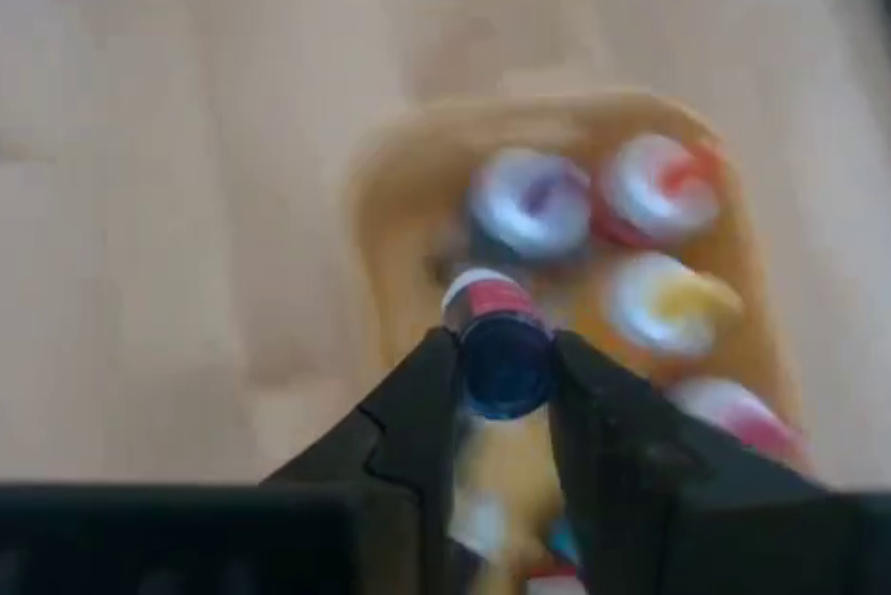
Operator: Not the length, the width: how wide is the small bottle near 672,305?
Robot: The true width of the small bottle near 672,305 is 3.7 centimeters.
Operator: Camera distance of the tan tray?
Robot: The picture puts the tan tray at a depth of 22.2 centimeters.
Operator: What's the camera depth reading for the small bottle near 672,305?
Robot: Looking through the camera, the small bottle near 672,305 is about 18.5 centimeters away.
